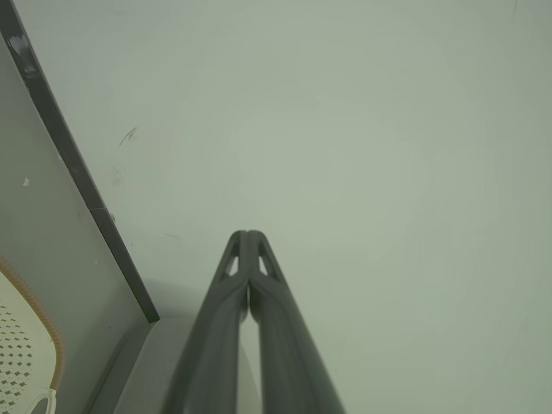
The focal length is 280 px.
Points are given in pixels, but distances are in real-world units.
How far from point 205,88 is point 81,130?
0.284 meters

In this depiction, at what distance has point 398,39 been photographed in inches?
17.62

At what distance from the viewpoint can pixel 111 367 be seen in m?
0.673

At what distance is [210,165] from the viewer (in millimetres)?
578

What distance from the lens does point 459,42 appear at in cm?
44.3

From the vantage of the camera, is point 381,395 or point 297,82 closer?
point 297,82

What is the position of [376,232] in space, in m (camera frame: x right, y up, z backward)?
(0.220, -0.056, -0.641)

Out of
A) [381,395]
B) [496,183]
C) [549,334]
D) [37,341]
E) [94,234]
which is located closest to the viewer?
[37,341]

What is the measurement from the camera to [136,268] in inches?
29.39

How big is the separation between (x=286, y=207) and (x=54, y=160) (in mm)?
504

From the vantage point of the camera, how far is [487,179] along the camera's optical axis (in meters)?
0.556

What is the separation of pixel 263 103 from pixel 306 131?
95mm

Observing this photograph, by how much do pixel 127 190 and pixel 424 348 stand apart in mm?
902

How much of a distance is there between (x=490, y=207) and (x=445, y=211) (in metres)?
0.083

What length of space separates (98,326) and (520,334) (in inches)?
42.41

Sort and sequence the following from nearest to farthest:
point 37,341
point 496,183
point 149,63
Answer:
1. point 37,341
2. point 149,63
3. point 496,183

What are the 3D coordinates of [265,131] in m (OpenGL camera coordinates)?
(-0.018, 0.144, -0.536)

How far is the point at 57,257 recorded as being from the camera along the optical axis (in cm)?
54.6

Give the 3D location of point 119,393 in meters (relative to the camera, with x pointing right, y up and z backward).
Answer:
(-0.329, -0.394, -0.569)

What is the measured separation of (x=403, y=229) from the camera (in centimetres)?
63.0

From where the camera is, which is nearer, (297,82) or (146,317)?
(297,82)

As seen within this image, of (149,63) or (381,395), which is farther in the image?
(381,395)

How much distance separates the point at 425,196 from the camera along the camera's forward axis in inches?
23.06
